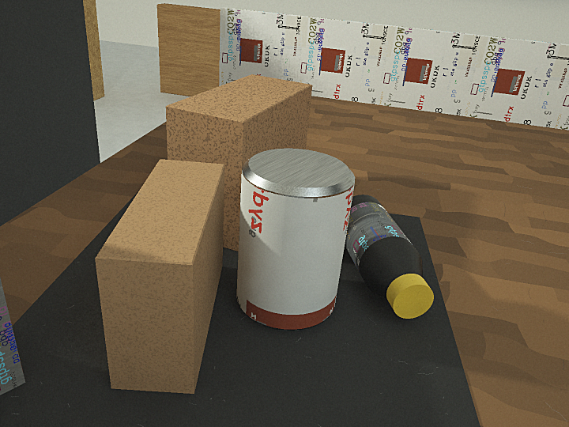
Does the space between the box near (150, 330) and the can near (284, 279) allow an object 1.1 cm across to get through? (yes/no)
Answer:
Yes
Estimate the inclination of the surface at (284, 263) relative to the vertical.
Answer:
0 deg
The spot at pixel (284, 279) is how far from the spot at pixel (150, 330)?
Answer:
9.1 cm
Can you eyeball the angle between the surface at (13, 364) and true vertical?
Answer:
0 deg
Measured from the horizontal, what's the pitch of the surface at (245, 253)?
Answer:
90 deg
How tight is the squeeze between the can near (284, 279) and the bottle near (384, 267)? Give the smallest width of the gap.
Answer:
2.2 cm
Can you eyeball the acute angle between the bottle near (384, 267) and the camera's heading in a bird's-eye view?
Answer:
13 deg
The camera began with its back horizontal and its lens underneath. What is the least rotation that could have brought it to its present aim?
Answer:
62 deg
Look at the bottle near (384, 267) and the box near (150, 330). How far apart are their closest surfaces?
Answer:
10.4 cm
